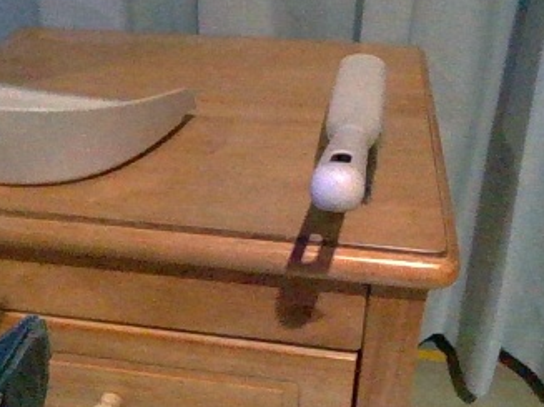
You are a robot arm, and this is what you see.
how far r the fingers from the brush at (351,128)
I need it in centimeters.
approximately 32.2 centimeters
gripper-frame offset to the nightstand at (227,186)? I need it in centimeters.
left 3.2 centimeters, down 15.5 centimeters, forward 32.2 centimeters
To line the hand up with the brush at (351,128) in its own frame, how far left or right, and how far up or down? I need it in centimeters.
right 4.8 centimeters, down 10.1 centimeters
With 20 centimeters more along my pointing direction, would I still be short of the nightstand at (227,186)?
yes
